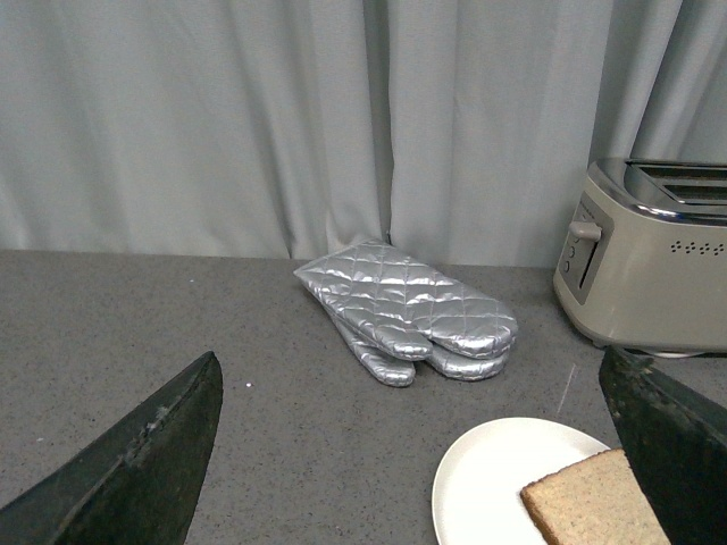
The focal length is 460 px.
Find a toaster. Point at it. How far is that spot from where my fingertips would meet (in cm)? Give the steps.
Where the fingertips would meet: at (408, 361), depth: about 10.2 cm
Toaster: at (640, 281), depth: about 47.2 cm
Forward = object depth - fingertip depth = 47.2 - 10.2 = 37.0 cm
Right of the fingertips: about 28.1 cm
Down from the fingertips: about -1.6 cm
Total distance = sqrt(forward^2 + right^2 + down^2) = sqrt(37.0^2 + 28.1^2 + (-1.6)^2) = 46.5 cm
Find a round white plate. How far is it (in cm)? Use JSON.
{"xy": [503, 454], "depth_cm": 40.8}
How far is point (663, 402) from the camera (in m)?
0.079
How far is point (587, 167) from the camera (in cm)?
58.2
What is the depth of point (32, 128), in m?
0.593
